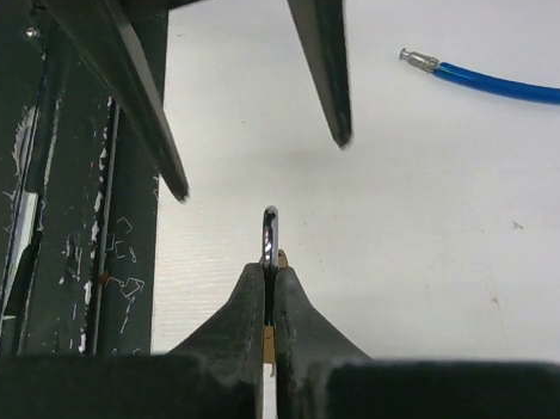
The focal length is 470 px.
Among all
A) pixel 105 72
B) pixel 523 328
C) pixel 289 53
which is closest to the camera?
pixel 105 72

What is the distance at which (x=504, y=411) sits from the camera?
0.105ft

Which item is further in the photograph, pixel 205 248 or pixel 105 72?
pixel 205 248

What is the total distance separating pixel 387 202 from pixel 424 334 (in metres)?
0.099

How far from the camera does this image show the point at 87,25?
0.429 ft

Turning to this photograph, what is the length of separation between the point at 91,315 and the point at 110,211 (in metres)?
0.085

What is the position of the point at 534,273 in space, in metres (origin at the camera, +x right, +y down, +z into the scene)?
(0.180, 0.046, 0.330)

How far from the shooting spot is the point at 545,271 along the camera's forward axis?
0.331 meters

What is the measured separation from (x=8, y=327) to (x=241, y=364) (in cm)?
30.3

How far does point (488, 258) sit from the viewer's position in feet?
1.098

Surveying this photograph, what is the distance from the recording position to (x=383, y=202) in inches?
13.86

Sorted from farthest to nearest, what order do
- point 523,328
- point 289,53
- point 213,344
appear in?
1. point 289,53
2. point 523,328
3. point 213,344

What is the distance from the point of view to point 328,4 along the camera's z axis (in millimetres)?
141

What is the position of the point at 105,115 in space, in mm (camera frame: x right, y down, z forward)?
(-143, -77, 382)

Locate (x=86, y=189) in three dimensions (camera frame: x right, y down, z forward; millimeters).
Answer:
(-148, -15, 355)

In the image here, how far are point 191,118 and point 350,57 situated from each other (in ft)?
0.483

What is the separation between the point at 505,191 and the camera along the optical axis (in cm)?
35.6

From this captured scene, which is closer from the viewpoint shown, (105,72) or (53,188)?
(105,72)

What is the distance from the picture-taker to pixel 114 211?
1.200 feet

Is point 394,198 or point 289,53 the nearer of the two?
point 394,198

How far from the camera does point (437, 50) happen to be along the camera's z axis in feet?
1.352

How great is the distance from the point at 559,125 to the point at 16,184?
0.432 meters

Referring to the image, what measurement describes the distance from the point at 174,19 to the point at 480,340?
36.6 cm
